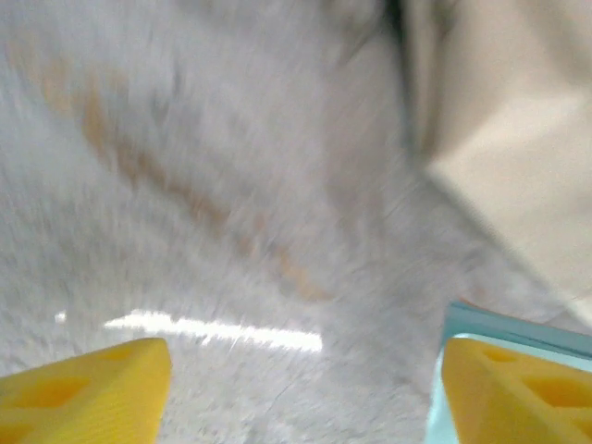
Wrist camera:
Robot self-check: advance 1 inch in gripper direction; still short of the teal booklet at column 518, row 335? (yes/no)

No.

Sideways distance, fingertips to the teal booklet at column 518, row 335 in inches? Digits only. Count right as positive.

2.4

